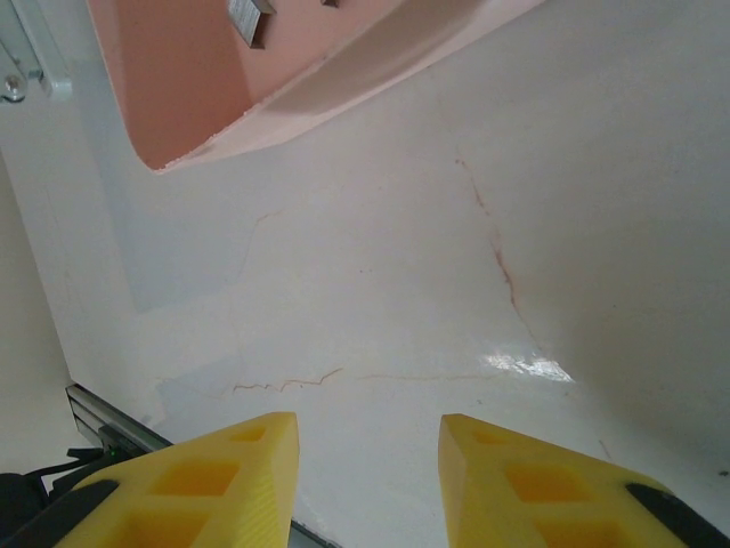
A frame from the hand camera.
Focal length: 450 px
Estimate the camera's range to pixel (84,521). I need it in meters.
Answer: 0.055 meters
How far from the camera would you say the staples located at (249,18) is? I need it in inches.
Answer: 5.5 inches
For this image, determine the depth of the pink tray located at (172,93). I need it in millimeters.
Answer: 140 millimeters
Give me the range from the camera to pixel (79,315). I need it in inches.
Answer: 18.8 inches
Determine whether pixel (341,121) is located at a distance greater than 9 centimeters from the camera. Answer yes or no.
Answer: Yes
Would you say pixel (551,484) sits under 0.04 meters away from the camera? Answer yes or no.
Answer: No
